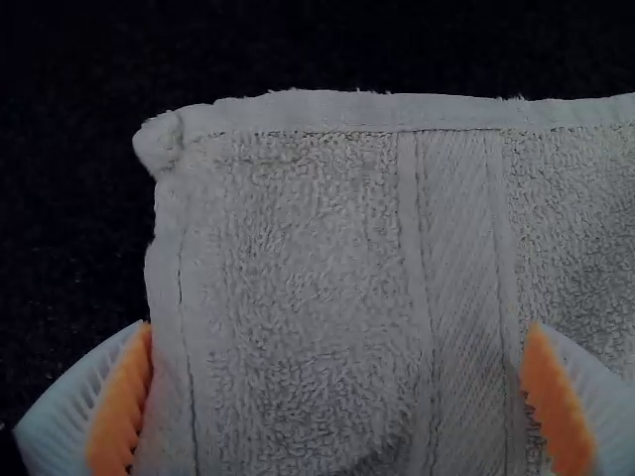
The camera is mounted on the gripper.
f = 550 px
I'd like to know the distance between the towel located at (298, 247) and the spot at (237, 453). 1.9 inches
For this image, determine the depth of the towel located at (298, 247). 4.8 inches
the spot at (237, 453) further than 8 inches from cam no
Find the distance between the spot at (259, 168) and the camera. 4.8 inches
